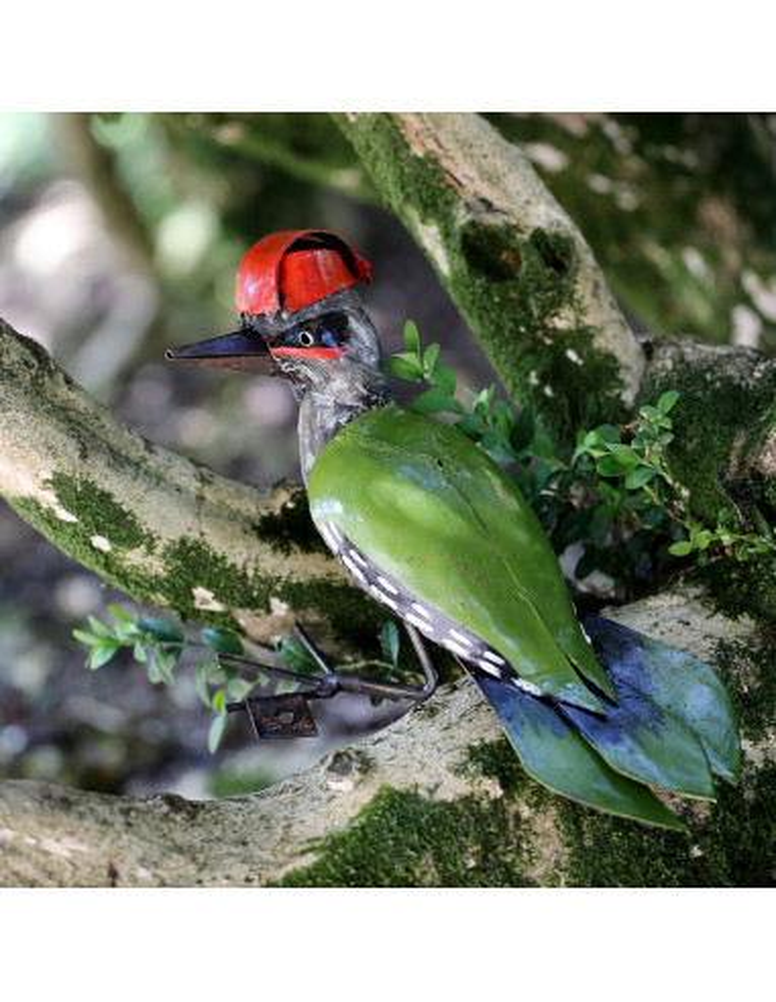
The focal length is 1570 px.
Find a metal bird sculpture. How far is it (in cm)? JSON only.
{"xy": [465, 557], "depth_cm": 66.9}
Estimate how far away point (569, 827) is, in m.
0.66
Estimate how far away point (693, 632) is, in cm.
73.1
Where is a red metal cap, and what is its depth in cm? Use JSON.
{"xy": [296, 271], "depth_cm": 71.2}
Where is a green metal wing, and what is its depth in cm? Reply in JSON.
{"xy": [455, 540], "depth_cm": 67.2}
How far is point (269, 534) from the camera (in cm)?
79.0
